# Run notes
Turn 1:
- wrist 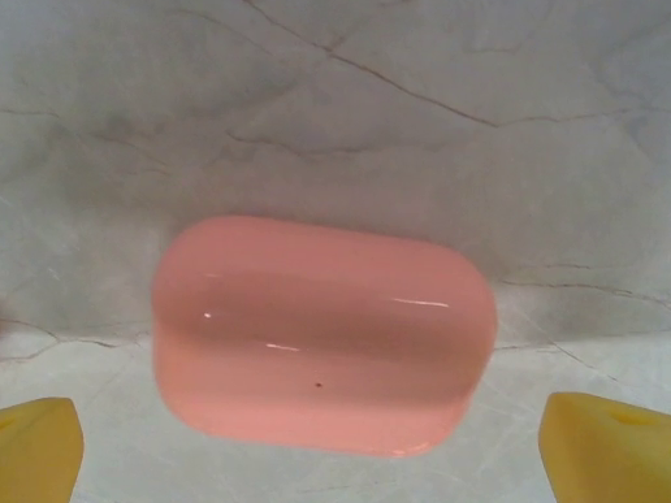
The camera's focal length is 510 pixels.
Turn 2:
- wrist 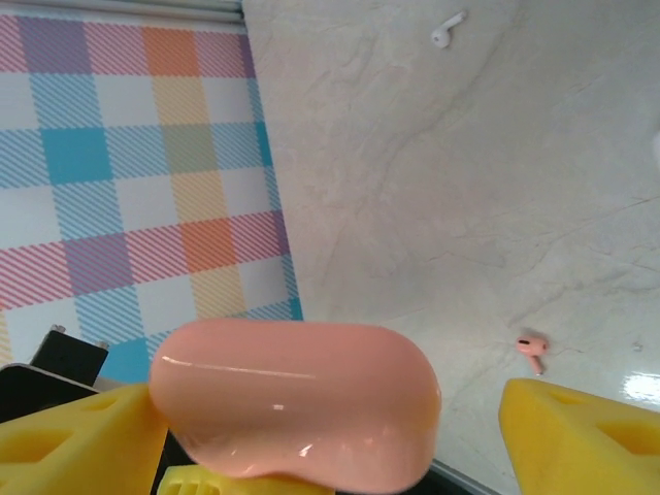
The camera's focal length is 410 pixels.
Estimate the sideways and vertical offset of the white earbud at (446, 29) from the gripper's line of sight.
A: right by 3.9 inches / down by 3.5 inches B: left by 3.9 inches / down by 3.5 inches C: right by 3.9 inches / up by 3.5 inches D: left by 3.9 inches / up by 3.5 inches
C
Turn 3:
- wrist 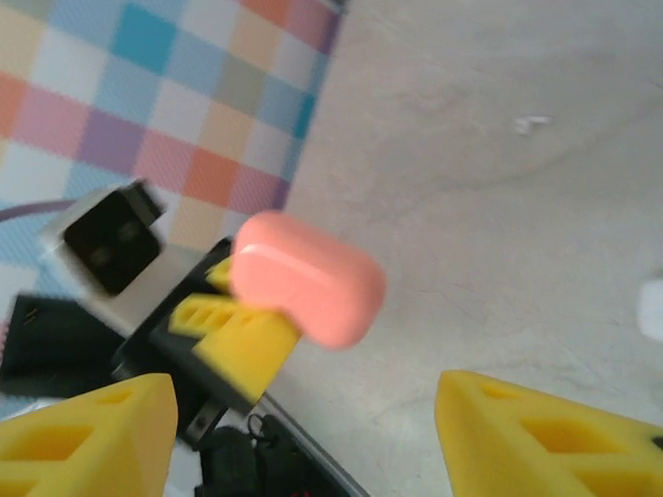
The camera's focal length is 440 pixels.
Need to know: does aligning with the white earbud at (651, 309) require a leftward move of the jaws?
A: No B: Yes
A
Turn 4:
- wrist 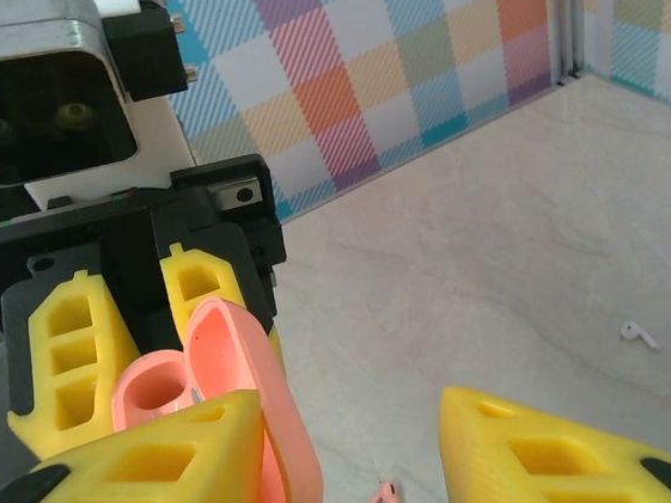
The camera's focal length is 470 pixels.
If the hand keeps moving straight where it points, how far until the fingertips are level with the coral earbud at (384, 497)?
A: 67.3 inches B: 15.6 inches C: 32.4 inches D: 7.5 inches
D
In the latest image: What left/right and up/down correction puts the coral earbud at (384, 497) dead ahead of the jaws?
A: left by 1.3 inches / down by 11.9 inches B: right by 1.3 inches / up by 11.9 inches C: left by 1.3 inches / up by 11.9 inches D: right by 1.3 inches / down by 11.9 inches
D
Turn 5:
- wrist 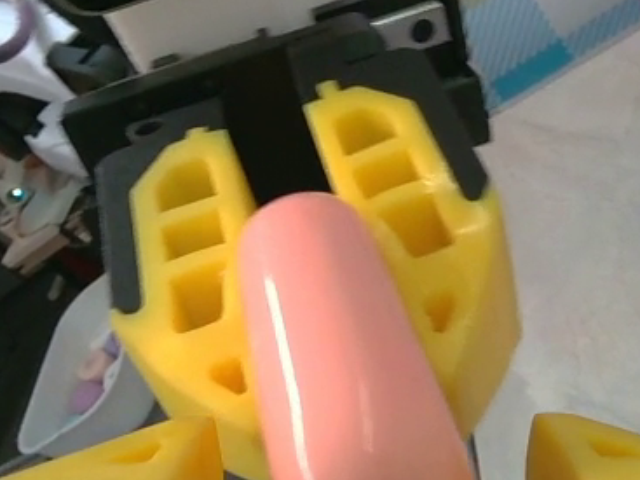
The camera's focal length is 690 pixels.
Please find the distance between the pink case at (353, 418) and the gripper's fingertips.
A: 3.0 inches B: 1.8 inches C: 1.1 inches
C
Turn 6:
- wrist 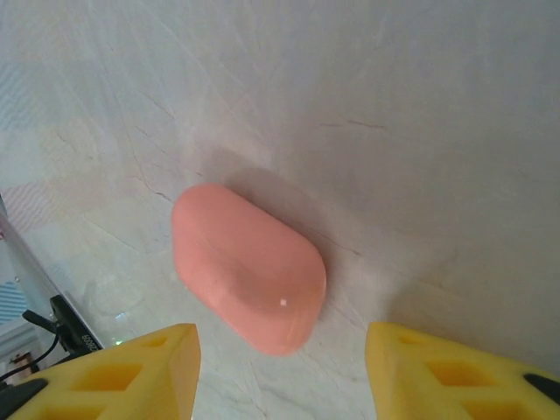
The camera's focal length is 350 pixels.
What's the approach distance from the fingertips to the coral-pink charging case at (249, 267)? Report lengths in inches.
0.4 inches
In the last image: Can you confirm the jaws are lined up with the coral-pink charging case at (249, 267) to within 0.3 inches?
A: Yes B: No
B
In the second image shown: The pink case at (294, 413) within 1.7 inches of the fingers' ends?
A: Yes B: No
A
